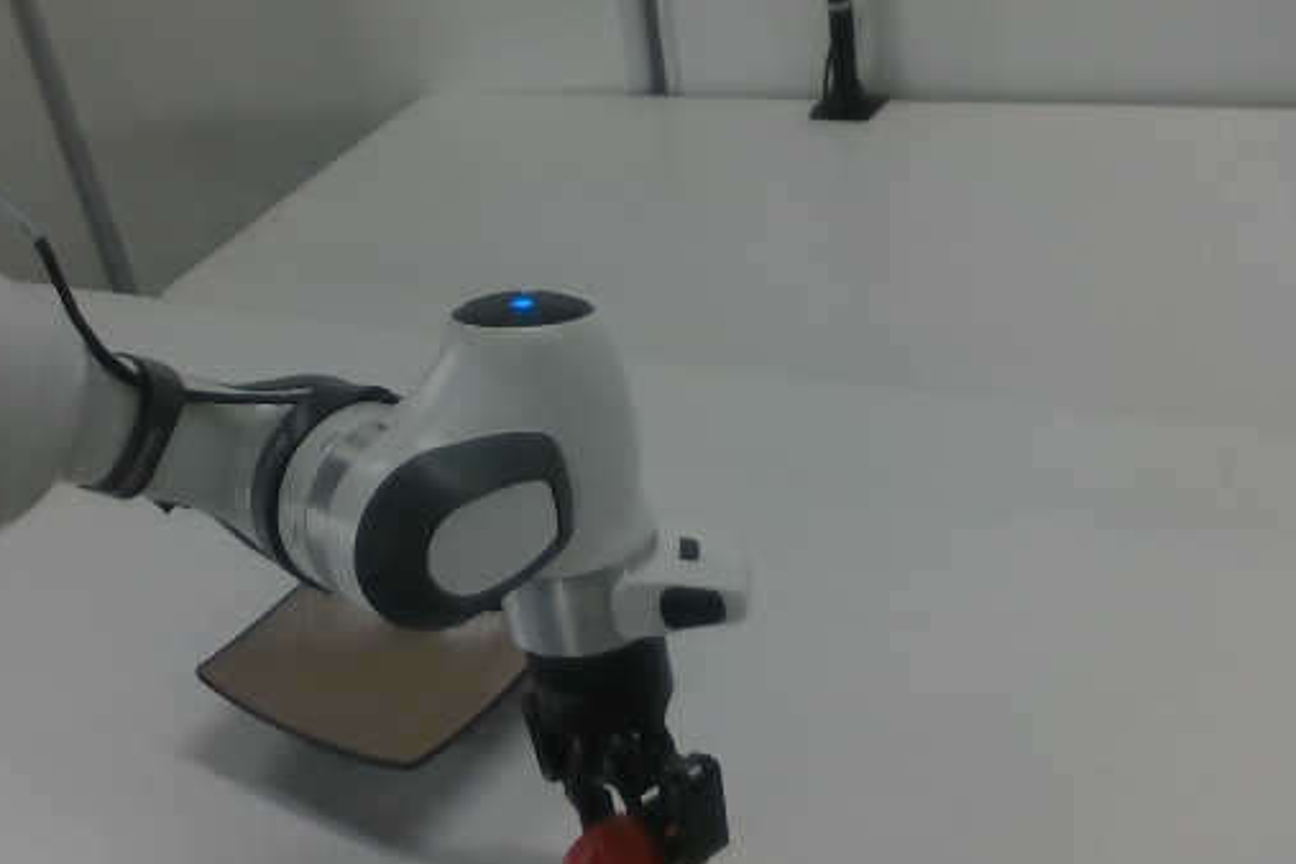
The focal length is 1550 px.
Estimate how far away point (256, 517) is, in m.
0.753
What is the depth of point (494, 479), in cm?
69.1
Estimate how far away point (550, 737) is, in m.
0.892
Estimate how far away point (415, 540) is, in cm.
67.7
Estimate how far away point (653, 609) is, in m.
0.768
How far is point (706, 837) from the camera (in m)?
0.820
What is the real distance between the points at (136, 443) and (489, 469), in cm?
16.4
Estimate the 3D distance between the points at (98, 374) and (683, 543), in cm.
30.2
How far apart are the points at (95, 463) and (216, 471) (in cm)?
6.7
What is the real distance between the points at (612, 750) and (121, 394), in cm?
32.3
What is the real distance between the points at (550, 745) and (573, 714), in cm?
9.9
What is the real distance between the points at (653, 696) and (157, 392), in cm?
29.6
